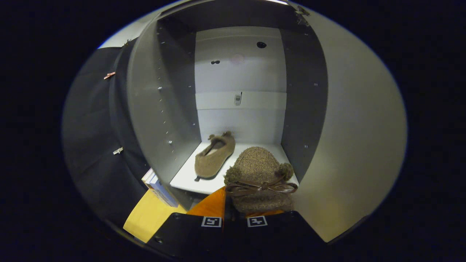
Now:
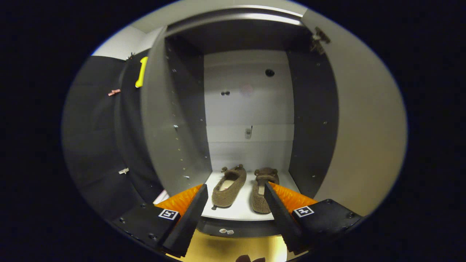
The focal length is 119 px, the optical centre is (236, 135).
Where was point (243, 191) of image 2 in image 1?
[229, 161]
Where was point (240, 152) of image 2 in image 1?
[230, 120]
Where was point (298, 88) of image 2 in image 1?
[290, 57]
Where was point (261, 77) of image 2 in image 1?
[252, 48]
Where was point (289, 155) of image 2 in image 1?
[282, 126]
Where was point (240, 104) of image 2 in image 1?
[229, 72]
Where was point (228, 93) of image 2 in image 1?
[218, 62]
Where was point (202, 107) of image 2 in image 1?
[191, 76]
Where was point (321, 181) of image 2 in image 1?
[314, 150]
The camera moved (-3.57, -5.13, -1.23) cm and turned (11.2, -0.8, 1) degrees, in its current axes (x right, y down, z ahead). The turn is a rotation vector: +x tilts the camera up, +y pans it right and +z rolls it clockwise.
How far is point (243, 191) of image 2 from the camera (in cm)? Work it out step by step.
In image 1: (229, 161)
Lens distortion: too large to triangulate
Depth ≈ 35.0 cm
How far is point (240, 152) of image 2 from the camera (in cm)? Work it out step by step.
In image 1: (230, 120)
Lens distortion: small
Without the rotation = (230, 120) rotated by (-11.2, 0.8, -1) degrees = (232, 143)
Parallax in y = 143 − 152 = -9 px, too small to triangulate
Depth ≈ 47.4 cm
